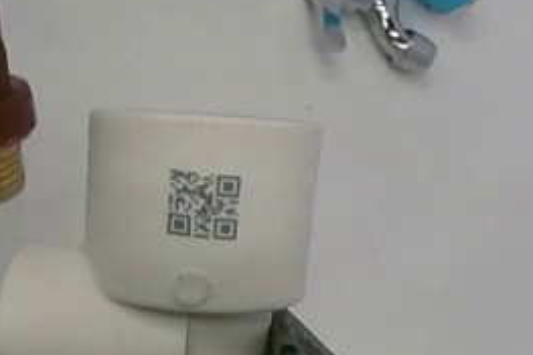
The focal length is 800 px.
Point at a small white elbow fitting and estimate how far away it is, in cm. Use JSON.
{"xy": [128, 337], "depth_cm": 11.9}
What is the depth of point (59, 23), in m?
0.402
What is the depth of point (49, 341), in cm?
12.0
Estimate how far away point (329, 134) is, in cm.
43.6
